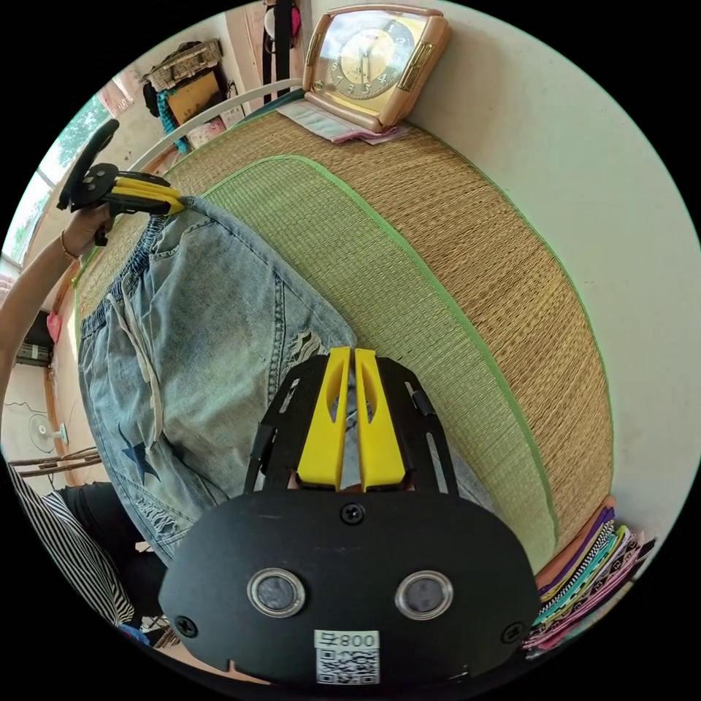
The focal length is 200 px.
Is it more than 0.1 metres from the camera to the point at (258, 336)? yes
